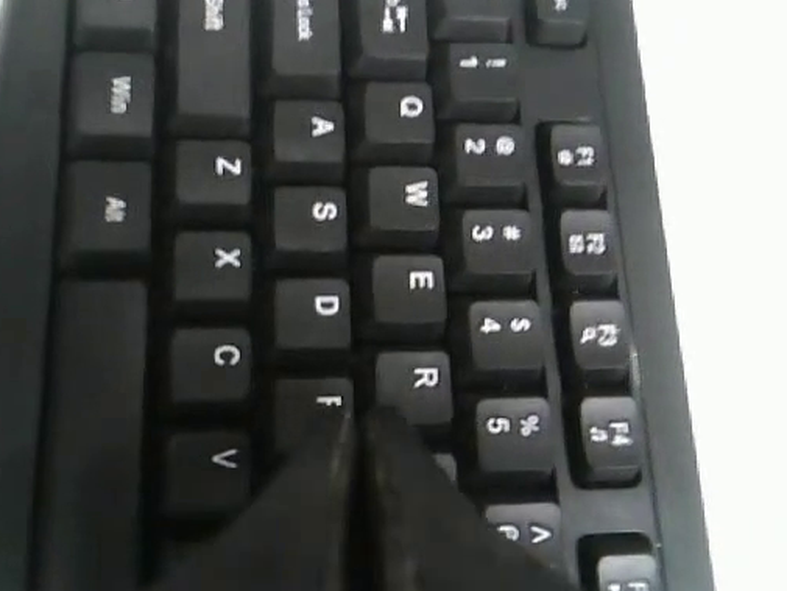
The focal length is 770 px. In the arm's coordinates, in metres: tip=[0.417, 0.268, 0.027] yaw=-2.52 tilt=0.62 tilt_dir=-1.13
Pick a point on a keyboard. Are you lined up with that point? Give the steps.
Keyboard: pixel (290, 186)
Spot straight below the gripper: (341, 499)
Offset right in the image: about -0.011 m
Offset up in the image: about 0.061 m
Image right, in the arm's axes = (cos(yaw), sin(yaw)) = (cos(-2.52), sin(-2.52)) = (-0.813, -0.582)
Image up, in the arm's axes = (-sin(yaw), cos(yaw)) = (0.582, -0.813)
Move = offset right * image right + offset up * image up = -0.011 * (-0.813, -0.582) + 0.061 * (0.582, -0.813) = (0.044, -0.043) m
New position = tip + move = (0.417, 0.268) + (0.044, -0.043) = (0.461, 0.225) m
Length of the move = sqrt(0.044^2 + (-0.043)^2) = 0.062 m
Lined up (within 0.02 m)? 0.062 >= 0.02, so no
